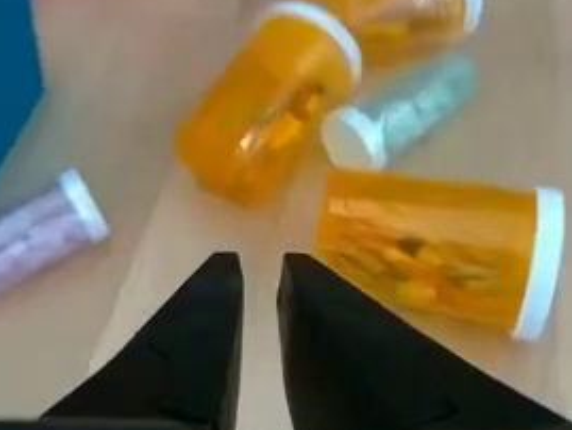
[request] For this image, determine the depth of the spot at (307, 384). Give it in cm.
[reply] Roughly 8.9 cm.
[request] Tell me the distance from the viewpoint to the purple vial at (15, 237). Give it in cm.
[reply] It's about 22.3 cm away.
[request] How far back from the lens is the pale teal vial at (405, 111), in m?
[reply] Looks like 0.258 m.
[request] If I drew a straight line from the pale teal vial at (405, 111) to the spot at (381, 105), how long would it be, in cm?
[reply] Around 0.9 cm.
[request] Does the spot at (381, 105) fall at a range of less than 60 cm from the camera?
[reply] Yes.
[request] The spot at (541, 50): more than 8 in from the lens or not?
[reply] Yes.
